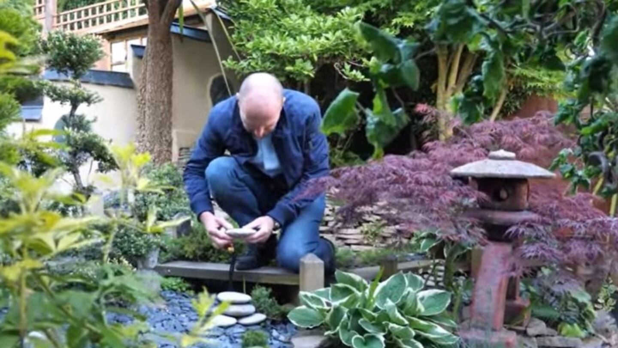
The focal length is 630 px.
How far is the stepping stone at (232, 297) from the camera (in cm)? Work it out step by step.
Endpoints: (216, 297), (251, 297)
Actual size ≈ 12.5 cm
Size in pixels = 251 - 216 = 35 px
Depth = focal length · actual size / size in pixels = 630 · 12.5 / 35 = 225.0 cm
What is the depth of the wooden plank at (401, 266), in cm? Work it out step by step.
Endpoints: (351, 272), (432, 261)
Actual size ≈ 36.7 cm
Size in pixels = √((432 - 351)² + (272 - 261)²) = 82 px
Depth = focal length · actual size / size in pixels = 630 · 36.7 / 82 = 282.0 cm
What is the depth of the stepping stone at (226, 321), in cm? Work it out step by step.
Endpoints: (213, 319), (237, 322)
Actual size ≈ 8.4 cm
Size in pixels = √((237 - 213)² + (322 - 319)²) = 24 px
Depth = focal length · actual size / size in pixels = 630 · 8.4 / 24 = 220.5 cm
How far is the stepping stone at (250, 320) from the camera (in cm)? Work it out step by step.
Endpoints: (239, 324), (265, 315)
Actual size ≈ 9.9 cm
Size in pixels = √((265 - 239)² + (324 - 315)²) = 28 px
Depth = focal length · actual size / size in pixels = 630 · 9.9 / 28 = 222.8 cm
